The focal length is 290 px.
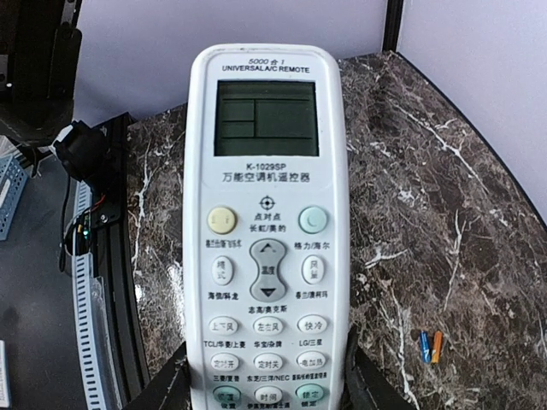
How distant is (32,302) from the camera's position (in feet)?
1.365

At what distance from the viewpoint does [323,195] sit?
81mm

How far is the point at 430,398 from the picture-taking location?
0.933 ft

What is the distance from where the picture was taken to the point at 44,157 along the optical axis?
61.9 cm

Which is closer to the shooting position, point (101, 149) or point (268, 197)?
point (268, 197)

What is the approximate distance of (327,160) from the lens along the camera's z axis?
0.082m

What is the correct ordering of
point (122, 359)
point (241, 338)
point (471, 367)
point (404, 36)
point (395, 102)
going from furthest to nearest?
1. point (404, 36)
2. point (395, 102)
3. point (122, 359)
4. point (471, 367)
5. point (241, 338)

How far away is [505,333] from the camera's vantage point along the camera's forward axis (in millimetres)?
302

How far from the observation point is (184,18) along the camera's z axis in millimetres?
500

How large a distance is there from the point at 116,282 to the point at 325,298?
1.450 feet

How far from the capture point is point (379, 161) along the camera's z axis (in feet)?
1.577

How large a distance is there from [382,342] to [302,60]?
36.7cm

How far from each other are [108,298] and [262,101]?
452 mm

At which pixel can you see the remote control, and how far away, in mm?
[266, 231], 79 mm

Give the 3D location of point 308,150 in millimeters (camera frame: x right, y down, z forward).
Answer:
(12, -16, 82)

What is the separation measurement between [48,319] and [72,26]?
0.485m

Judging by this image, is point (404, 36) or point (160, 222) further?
point (404, 36)

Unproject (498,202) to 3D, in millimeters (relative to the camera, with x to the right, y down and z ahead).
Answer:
(415, -7, 407)
